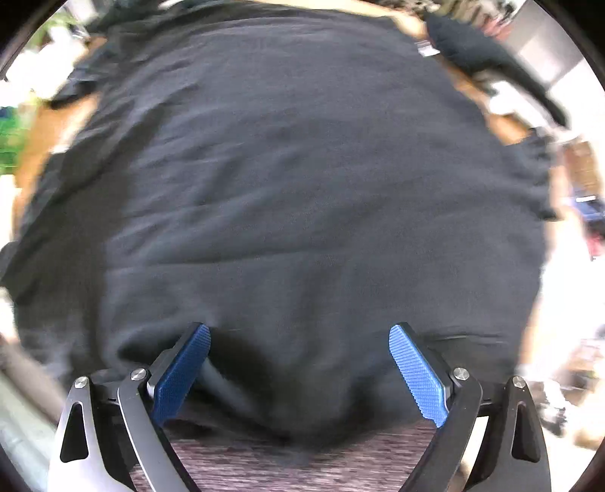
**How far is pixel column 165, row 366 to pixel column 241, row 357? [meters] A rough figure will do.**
0.06 m.

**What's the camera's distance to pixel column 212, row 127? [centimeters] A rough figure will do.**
19 cm.

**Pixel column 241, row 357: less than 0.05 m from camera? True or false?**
False.

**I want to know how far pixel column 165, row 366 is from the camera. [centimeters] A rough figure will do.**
7 cm.

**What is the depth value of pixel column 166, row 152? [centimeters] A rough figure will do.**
18 cm.

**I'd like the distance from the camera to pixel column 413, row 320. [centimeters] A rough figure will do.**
13 cm.

